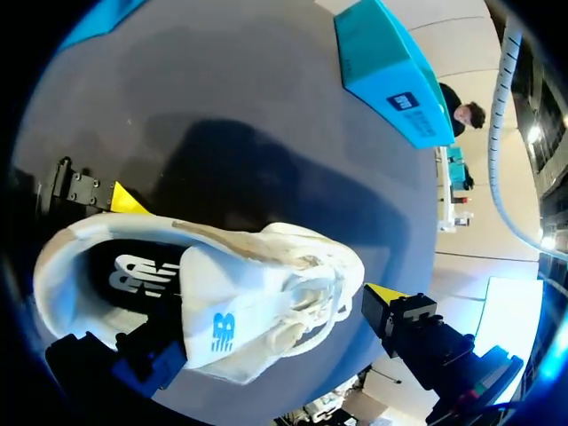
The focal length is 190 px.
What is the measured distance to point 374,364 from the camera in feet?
5.391

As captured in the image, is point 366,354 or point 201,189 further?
point 366,354

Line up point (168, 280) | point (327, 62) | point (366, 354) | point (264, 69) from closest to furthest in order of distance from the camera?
point (168, 280) < point (264, 69) < point (327, 62) < point (366, 354)

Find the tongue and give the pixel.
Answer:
(221, 310)

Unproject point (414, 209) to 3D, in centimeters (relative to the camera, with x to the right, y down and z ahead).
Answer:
(32.5, -2.3, 44.3)

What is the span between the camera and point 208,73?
0.468 feet

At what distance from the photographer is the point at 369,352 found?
364 millimetres

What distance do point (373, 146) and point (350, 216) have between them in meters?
0.151

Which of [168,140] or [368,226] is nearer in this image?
[168,140]

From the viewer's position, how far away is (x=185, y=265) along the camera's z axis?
7.5 centimetres

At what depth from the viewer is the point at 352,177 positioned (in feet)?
0.907

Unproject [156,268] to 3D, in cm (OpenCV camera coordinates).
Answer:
(-9.9, 3.6, 10.2)

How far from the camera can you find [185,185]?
14.7cm

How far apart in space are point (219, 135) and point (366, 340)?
0.476 meters

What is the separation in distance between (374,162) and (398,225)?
162 millimetres

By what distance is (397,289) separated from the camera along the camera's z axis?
0.409 metres

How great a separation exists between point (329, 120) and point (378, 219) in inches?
7.74

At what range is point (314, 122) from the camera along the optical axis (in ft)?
0.753
